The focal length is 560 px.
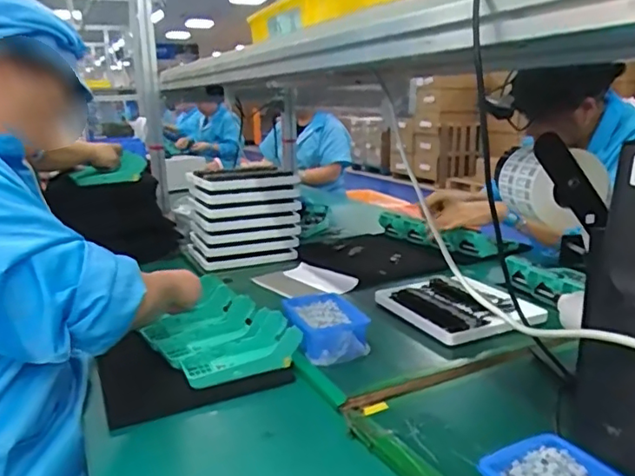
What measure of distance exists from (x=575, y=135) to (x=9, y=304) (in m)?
1.227

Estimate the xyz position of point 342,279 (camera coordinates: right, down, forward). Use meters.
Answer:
(0.050, 0.082, 1.107)

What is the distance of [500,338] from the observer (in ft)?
2.807

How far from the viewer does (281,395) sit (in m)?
0.778

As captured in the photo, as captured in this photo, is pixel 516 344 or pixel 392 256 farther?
pixel 392 256

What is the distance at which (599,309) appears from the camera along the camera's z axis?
51.4 cm

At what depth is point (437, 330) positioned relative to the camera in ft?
2.887

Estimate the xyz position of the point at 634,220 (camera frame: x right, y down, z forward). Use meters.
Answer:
(0.268, -0.015, 0.473)

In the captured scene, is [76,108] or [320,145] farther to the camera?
[320,145]

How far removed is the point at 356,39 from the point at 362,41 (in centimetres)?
1.1

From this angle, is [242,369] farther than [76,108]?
No

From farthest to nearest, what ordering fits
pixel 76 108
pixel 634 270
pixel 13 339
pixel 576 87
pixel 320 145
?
pixel 320 145 > pixel 576 87 > pixel 76 108 > pixel 13 339 > pixel 634 270

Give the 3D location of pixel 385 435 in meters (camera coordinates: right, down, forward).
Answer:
(0.076, 0.222, 0.628)

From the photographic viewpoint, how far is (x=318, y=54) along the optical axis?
2.425 ft

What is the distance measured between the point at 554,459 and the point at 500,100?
0.980 m

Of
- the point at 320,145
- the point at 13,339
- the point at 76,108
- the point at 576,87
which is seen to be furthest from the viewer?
the point at 320,145

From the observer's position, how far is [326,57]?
0.720 meters

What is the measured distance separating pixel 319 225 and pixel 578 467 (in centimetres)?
113.1

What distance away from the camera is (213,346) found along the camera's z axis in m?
0.863

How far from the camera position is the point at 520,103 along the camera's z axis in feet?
4.320

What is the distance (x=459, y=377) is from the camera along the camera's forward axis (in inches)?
29.86

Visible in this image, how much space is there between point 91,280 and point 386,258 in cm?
73.7

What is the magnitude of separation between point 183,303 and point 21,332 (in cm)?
35.4
